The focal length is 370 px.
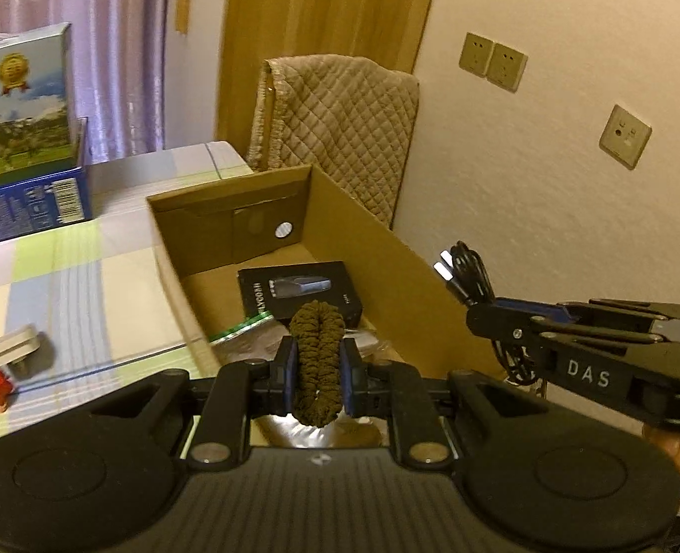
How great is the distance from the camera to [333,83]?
0.697 m

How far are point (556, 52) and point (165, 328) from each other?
779 mm

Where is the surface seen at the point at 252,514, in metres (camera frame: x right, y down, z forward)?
(-0.013, 0.036, 0.047)

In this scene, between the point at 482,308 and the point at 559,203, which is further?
the point at 559,203

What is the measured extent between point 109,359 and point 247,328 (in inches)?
6.23

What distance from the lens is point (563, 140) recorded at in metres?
0.579

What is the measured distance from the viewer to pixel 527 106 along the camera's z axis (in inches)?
24.27

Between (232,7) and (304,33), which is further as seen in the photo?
(304,33)

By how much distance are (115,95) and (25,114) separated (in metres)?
1.032

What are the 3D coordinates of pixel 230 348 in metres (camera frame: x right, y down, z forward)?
(-0.100, 0.067, 0.328)

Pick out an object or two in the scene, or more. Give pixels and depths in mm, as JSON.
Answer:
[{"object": "checked bedcover", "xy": [81, 279], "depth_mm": 391}, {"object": "plastic bag", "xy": [244, 331], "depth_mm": 345}, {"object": "cardboard box", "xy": [411, 259], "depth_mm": 355}, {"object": "black carton", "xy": [301, 291], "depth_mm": 398}, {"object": "white plug adapter", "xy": [19, 351], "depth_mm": 259}]

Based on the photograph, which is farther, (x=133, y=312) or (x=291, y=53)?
(x=291, y=53)

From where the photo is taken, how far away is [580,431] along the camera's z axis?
0.198 ft

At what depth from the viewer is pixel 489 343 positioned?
301 millimetres

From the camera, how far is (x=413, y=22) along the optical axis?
72.3 cm

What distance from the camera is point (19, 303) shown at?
33.5 cm

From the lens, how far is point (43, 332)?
1.063 feet

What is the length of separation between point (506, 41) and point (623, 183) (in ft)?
1.204
